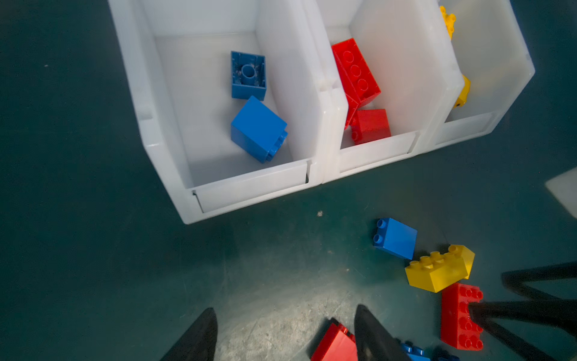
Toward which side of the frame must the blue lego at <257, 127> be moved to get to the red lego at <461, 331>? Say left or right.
right
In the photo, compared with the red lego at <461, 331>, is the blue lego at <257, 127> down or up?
up
